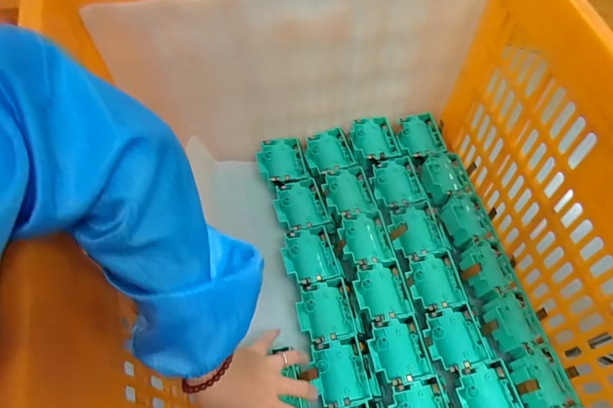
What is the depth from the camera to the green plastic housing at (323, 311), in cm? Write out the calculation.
Edge pixels: (316, 282), (331, 341)
True size across the line of sight: about 7.2 cm
Apparent size = sqrt((331 - 316)^2 + (341 - 282)^2) = 61 px
Focal length: about 430 px
Distance from the camera = focal length * true size / apparent size = 430 * 7.2 / 61 = 50.8 cm
